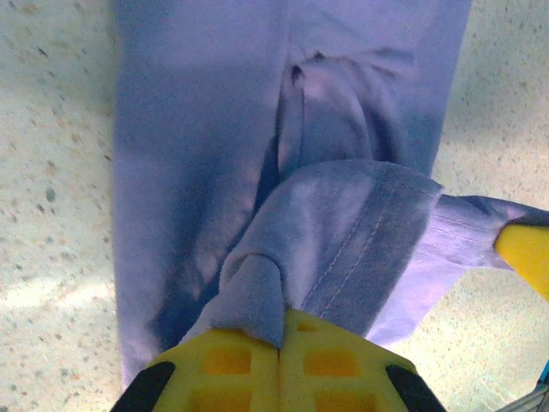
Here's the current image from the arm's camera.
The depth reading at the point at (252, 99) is 15.0cm.
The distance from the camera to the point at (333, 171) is 14.0cm.
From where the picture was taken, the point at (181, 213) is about 15.3cm away.
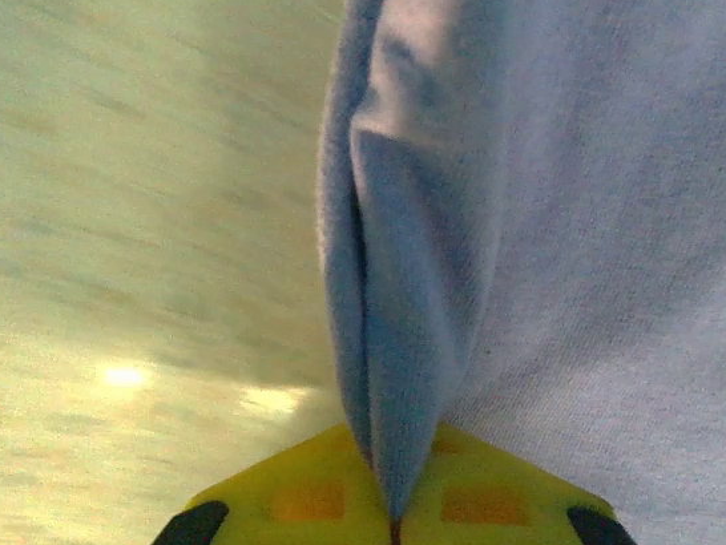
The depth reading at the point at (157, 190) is 8.8cm.
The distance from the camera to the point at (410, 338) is 8.0cm.
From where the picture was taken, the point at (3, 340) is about 9.4cm away.
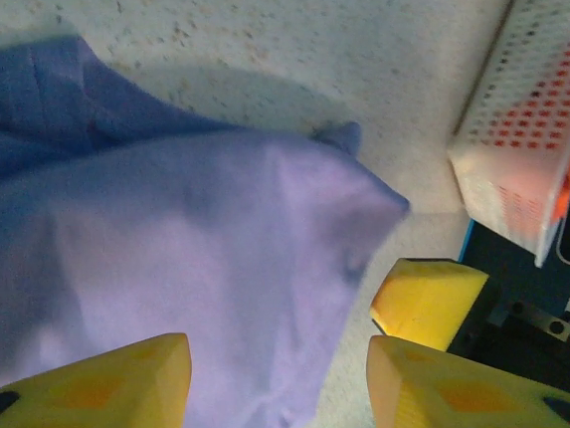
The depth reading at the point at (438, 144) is 38.5cm.
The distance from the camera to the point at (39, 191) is 9.7cm.
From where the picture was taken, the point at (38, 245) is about 9.9cm away.
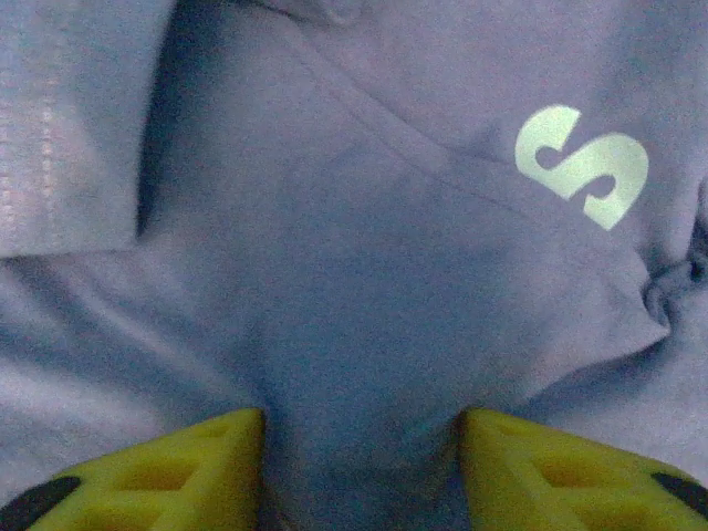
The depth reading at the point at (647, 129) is 10.0cm.
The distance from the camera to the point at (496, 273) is 9.7cm.
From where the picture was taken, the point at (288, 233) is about 9.3cm away.
